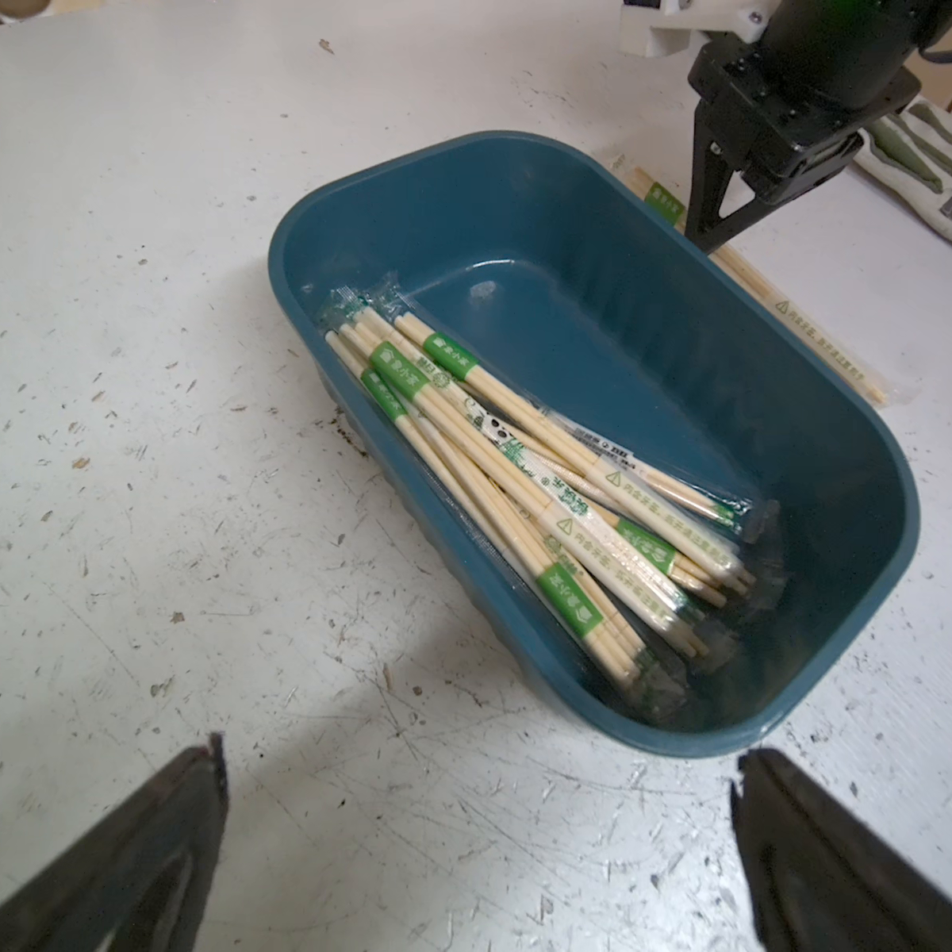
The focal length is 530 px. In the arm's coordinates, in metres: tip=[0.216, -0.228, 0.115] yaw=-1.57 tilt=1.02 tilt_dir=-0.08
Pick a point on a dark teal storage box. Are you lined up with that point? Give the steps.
Dark teal storage box: at (523, 246)
Where the gripper would land if lowered straight down: (444, 796)
Error right in the image ≈ 0.035 m
Error up in the image ≈ 0.263 m
Image right, in the arm's axes = (cos(yaw), sin(yaw)) = (cos(-1.57), sin(-1.57)) = (0.001, -1.000)
Image up, in the arm's axes = (-sin(yaw), cos(yaw)) = (1.000, 0.001)
Move = error right × image right + error up × image up = 0.035 × (0.001, -1.000) + 0.263 × (1.000, 0.001) = (0.263, -0.035) m
Goal = tip + move = (0.216, -0.228) + (0.263, -0.035) = (0.479, -0.263) m
Length of the move = √(0.263² + (-0.035)²) = 0.265 m
Lined up (within 0.02 m)? 0.265 ≥ 0.02, so no
